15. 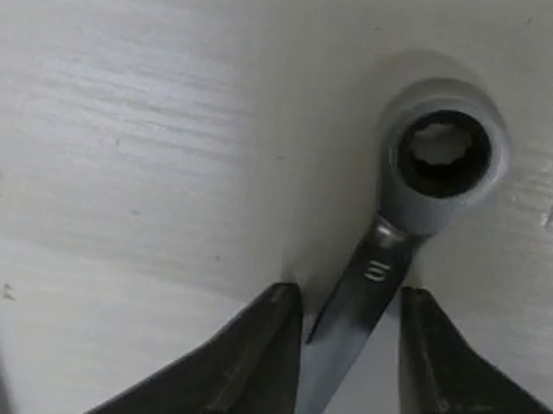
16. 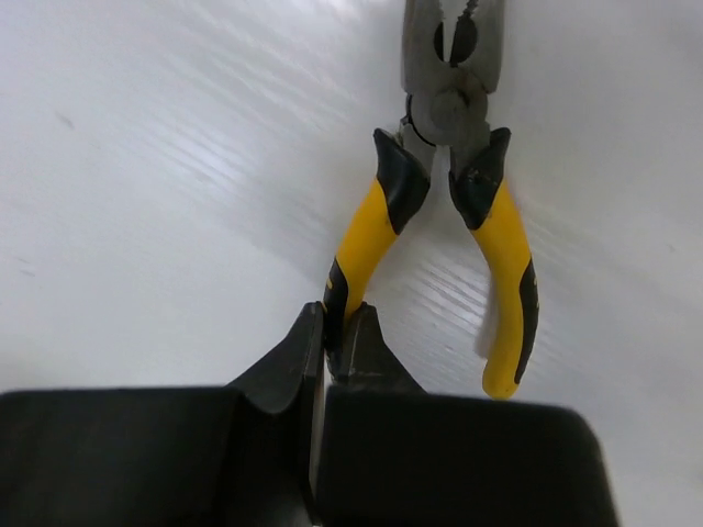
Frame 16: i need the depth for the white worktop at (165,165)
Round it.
0.15 m
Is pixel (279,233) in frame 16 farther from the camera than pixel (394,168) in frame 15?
yes
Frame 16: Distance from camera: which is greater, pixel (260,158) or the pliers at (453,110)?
pixel (260,158)
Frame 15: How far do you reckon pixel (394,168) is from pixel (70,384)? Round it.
0.09 m
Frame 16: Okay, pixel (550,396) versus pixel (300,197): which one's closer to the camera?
pixel (300,197)
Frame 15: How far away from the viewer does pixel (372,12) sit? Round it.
0.12 m
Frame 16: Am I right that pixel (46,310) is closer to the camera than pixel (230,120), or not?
no
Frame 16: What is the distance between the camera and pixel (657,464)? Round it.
0.18 m
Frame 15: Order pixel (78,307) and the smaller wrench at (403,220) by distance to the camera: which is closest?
the smaller wrench at (403,220)
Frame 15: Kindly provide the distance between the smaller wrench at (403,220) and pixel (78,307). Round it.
0.07 m
